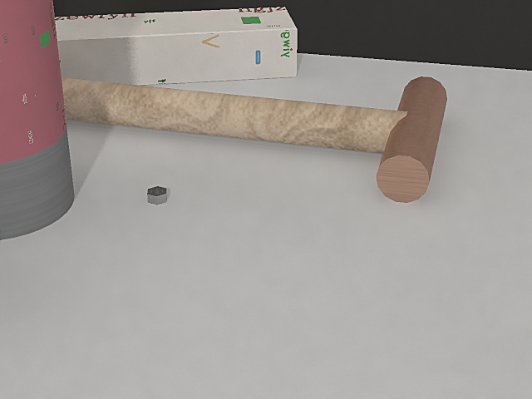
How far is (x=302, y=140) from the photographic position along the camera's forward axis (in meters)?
0.524

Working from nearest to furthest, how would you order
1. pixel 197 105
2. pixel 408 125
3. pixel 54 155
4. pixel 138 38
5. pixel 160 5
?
1. pixel 54 155
2. pixel 408 125
3. pixel 197 105
4. pixel 138 38
5. pixel 160 5

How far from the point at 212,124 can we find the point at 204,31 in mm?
100

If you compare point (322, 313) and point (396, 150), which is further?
point (396, 150)

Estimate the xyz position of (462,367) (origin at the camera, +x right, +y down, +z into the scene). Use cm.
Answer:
(7.6, 6.5, 36.2)

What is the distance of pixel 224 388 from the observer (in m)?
0.351

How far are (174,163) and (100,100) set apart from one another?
0.214 feet

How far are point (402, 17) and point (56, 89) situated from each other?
56.6 centimetres

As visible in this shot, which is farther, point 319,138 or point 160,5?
point 160,5

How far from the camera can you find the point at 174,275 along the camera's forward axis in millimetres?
418

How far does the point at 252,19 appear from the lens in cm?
62.8

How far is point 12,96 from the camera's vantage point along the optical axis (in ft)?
1.367

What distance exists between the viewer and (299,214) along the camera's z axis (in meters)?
0.467

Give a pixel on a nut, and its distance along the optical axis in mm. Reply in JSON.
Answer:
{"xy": [157, 195], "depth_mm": 473}

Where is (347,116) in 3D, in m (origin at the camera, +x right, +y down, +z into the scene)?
(0.045, -0.045, 0.515)

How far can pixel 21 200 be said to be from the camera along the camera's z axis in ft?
1.445

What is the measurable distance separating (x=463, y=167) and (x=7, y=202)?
0.791 feet

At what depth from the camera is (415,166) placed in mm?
466
